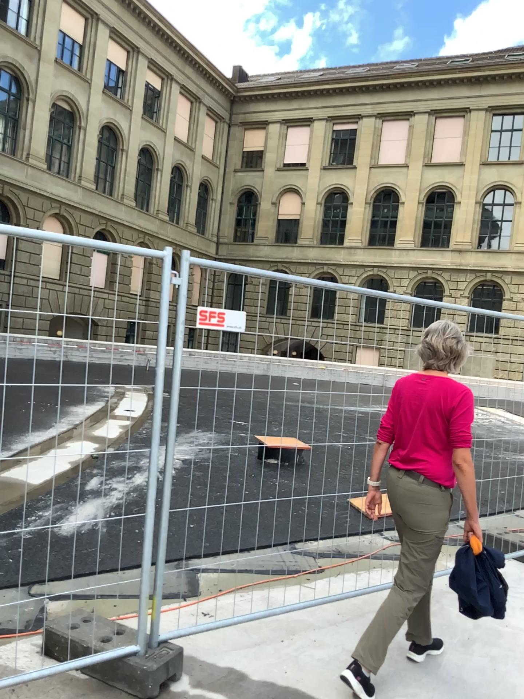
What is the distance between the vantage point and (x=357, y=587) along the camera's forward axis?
149 inches

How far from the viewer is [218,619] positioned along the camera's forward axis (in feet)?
10.4

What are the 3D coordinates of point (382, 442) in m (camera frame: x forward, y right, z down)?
(3.04, 0.62, 0.50)

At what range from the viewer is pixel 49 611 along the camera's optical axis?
114 inches

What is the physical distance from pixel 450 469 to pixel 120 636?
1756 mm

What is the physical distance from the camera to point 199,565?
12.9 ft

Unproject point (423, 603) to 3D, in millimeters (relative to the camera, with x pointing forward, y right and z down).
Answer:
(2840, 785, 1257)

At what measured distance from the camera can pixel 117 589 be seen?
11.4 feet

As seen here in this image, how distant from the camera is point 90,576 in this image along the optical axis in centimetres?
354

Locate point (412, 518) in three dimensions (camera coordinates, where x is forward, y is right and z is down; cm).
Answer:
(273, 70, 81)

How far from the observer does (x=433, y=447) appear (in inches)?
109

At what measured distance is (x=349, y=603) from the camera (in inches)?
139

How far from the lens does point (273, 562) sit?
4164 millimetres

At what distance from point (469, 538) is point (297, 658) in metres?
1.07
